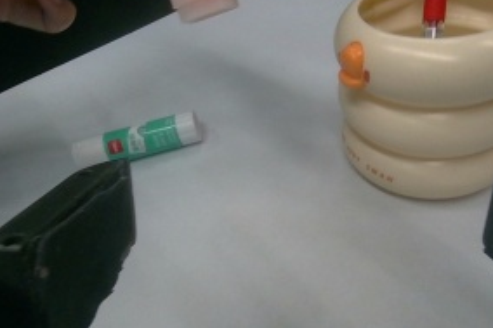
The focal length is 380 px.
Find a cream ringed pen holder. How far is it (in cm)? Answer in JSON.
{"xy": [438, 94], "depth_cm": 16.5}
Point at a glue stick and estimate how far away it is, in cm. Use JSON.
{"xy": [167, 132], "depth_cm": 28.4}
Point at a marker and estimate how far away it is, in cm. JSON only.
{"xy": [434, 18], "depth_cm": 20.3}
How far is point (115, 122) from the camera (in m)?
0.346
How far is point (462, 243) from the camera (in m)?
0.194
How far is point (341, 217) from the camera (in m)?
0.221
